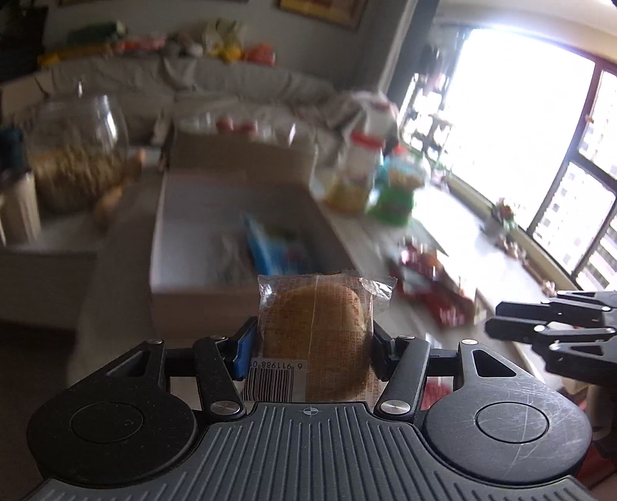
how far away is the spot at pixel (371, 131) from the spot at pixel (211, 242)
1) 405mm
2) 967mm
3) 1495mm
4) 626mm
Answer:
3
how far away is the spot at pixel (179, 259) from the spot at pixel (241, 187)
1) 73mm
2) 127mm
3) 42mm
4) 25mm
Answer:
2
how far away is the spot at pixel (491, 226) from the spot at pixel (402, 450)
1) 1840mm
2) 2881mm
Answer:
2
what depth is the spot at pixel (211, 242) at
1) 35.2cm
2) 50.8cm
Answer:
1
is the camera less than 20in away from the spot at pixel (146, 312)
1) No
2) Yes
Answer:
2
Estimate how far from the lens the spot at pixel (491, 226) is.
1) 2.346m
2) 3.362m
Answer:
1
